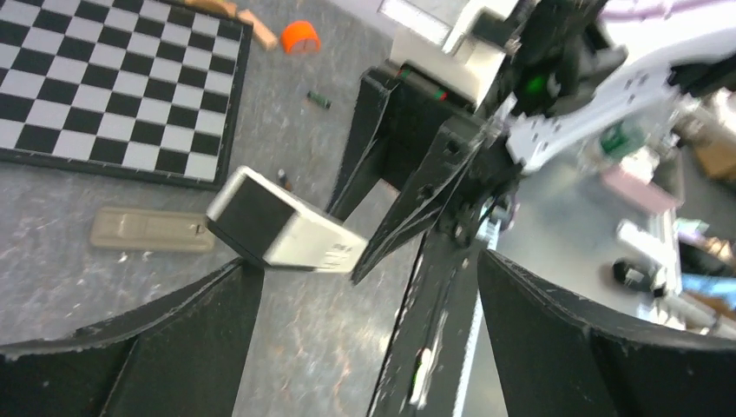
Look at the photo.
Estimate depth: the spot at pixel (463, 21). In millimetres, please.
Roughly 155mm from the viewpoint.
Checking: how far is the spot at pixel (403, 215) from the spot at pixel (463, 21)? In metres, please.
About 0.111m.
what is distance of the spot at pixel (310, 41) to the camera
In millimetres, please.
I'd estimate 661mm.
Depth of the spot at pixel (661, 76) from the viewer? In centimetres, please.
It's roughly 42.1cm from the lens.
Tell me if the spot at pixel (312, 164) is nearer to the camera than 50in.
yes
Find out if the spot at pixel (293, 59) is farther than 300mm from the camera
yes
